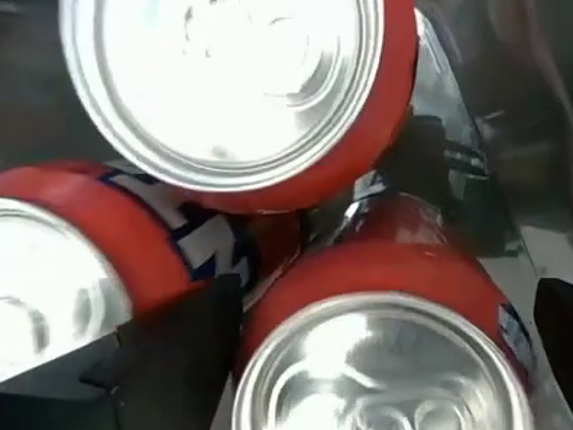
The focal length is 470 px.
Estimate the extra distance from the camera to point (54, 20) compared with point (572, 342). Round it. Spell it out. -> fourteen centimetres
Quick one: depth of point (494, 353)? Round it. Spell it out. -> seven centimetres
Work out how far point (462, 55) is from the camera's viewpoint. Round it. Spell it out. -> eighteen centimetres
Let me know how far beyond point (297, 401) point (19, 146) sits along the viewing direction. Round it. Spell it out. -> sixteen centimetres
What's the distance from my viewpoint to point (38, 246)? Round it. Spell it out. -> eight centimetres
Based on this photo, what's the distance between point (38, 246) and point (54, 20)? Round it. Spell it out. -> eighteen centimetres
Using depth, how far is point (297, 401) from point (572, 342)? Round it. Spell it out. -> five centimetres
